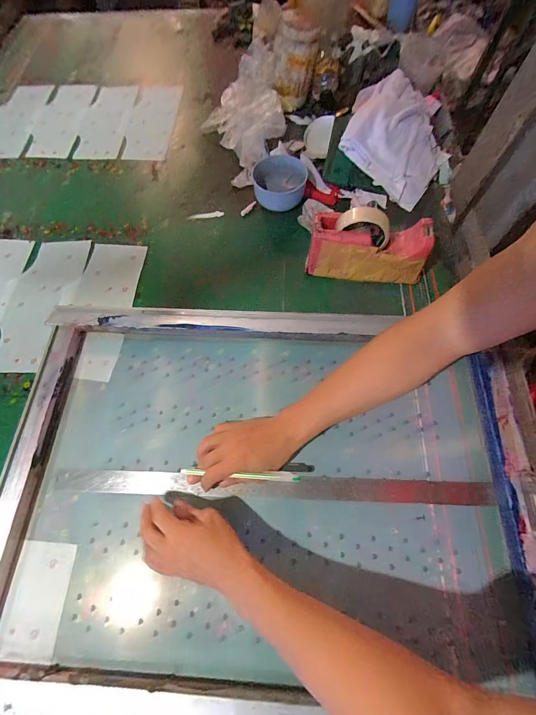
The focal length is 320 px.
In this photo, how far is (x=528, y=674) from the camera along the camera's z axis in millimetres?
364

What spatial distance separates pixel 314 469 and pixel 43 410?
42.4 centimetres

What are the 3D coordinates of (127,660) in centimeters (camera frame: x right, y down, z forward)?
(-17.1, 36.9, 38.8)

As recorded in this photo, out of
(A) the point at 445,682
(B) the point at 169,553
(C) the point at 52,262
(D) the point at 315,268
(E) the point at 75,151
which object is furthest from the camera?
(E) the point at 75,151

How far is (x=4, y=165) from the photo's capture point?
2.462ft

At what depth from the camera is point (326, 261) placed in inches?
21.87

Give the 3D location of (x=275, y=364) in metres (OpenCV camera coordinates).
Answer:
(0.013, 0.012, 0.538)

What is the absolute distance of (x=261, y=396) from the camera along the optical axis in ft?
1.70

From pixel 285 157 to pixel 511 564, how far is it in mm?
750

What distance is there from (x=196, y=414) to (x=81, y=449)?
0.18 m

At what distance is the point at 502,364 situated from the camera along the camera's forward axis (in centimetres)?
48.6

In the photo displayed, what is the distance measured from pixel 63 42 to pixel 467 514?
144.8 centimetres

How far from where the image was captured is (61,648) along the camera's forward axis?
0.39 meters

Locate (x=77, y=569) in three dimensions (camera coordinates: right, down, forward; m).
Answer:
(-0.256, 0.286, 0.429)

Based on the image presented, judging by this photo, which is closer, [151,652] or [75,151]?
[151,652]

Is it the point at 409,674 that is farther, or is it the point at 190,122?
the point at 190,122

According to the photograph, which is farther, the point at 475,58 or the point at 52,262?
the point at 475,58

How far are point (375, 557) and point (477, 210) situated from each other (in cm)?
66.2

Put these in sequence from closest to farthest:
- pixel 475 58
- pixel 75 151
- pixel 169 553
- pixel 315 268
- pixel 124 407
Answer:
pixel 169 553
pixel 124 407
pixel 315 268
pixel 75 151
pixel 475 58

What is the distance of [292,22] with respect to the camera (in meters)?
0.66

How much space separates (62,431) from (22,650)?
267 mm

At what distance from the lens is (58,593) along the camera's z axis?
0.42 metres

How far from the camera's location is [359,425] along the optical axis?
49.3 centimetres
